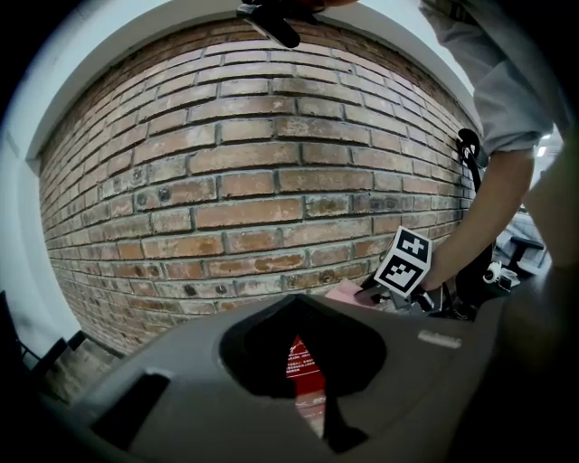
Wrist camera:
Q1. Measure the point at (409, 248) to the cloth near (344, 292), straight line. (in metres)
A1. 0.188

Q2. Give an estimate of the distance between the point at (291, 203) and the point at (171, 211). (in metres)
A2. 0.271

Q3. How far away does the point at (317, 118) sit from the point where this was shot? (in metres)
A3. 0.255

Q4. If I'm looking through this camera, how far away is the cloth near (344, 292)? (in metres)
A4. 0.297

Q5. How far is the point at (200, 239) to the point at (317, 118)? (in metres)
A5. 0.377

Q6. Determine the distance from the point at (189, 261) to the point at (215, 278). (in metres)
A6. 0.075

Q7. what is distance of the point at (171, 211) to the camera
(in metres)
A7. 0.245

